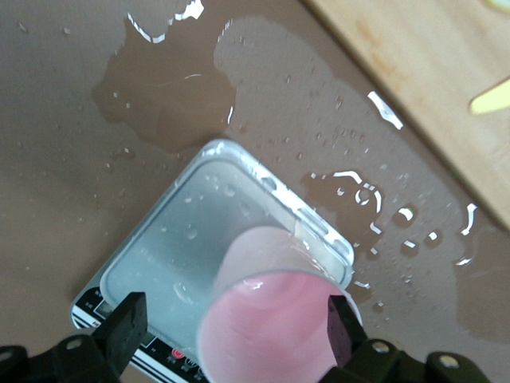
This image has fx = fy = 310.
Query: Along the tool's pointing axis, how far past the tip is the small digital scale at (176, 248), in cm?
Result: Approximately 5.5 cm.
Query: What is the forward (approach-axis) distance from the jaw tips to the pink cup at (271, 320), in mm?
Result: 27 mm forward.
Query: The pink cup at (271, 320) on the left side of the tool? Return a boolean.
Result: False
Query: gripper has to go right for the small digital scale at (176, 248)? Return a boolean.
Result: False
